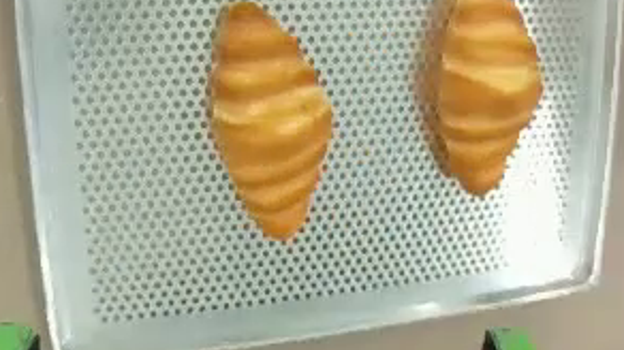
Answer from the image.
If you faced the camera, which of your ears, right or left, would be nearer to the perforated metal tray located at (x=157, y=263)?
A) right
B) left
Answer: A
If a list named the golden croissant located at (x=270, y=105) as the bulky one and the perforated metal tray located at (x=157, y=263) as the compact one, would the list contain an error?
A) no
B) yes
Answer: B
